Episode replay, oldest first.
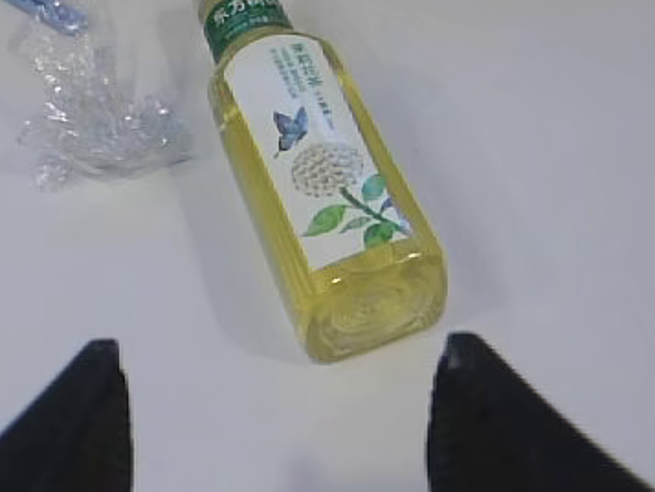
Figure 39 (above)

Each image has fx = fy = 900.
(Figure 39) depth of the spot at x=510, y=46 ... 45.6 cm.
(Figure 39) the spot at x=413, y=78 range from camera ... 44.9 cm.
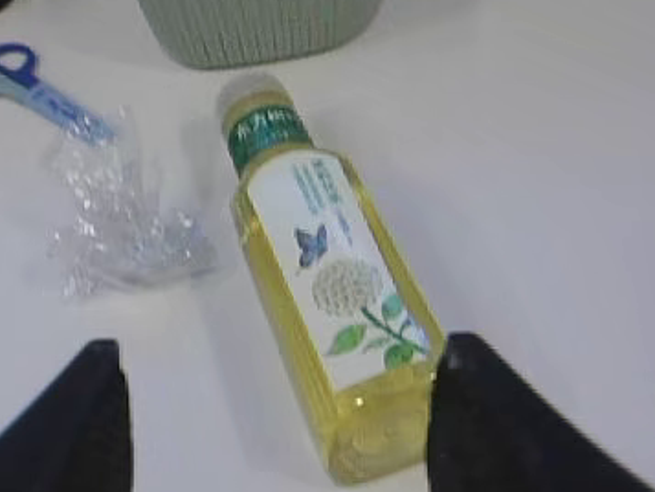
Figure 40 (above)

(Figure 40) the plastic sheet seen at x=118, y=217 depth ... 46.9 cm.
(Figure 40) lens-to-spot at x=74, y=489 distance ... 9.0 cm.
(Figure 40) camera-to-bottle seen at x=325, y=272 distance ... 36.1 cm.
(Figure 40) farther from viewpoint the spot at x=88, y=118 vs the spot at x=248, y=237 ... The spot at x=88, y=118.
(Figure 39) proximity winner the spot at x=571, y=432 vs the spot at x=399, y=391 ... The spot at x=571, y=432.
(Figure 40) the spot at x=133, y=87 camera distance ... 53.2 cm.
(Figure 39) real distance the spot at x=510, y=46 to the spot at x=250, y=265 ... 17.8 cm.
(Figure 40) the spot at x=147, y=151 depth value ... 49.8 cm.
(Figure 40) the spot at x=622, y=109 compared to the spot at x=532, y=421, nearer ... The spot at x=532, y=421.
